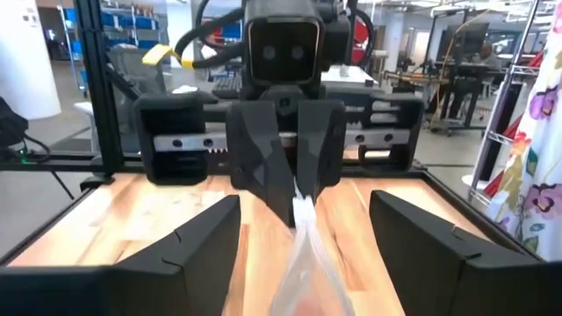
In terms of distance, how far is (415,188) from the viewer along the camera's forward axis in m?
0.645

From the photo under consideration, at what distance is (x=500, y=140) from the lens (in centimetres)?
149.3

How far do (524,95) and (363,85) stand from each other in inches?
36.73

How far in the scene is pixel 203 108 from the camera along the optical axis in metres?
0.189

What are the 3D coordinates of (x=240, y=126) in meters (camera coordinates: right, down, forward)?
(-0.023, -0.018, 0.169)

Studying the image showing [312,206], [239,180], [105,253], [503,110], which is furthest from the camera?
[503,110]

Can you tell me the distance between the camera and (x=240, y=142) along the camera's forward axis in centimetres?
17.3

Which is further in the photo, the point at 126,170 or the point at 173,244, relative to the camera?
the point at 126,170

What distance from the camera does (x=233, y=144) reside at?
0.175 meters

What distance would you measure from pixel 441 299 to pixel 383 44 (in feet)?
16.998

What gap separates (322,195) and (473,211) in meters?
0.281

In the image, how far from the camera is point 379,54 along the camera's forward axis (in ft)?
15.362

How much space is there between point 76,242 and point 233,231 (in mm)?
449

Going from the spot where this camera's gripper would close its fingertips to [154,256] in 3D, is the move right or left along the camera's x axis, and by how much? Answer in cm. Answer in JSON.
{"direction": "left", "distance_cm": 3.7}

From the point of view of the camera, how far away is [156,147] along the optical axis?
18.8 cm

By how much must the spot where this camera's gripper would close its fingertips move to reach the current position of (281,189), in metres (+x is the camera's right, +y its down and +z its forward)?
(-0.009, -0.004, 0.022)

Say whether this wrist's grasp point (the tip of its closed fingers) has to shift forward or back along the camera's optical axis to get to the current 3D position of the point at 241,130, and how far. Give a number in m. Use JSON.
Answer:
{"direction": "forward", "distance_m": 0.061}

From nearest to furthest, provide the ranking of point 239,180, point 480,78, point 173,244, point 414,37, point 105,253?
point 173,244 < point 239,180 < point 105,253 < point 480,78 < point 414,37

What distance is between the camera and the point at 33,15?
3.340m

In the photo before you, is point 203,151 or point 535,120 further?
point 535,120

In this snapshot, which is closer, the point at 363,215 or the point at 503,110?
the point at 363,215

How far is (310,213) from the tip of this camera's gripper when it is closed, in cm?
1.2

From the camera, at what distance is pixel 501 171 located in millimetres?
1415

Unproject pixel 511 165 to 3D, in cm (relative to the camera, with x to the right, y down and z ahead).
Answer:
(106.6, 3.5, 129.8)

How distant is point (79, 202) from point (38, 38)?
13.465 ft

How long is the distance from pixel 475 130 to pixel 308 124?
4.837m

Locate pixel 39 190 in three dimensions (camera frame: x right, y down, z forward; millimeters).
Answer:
(-1761, 237, 2089)
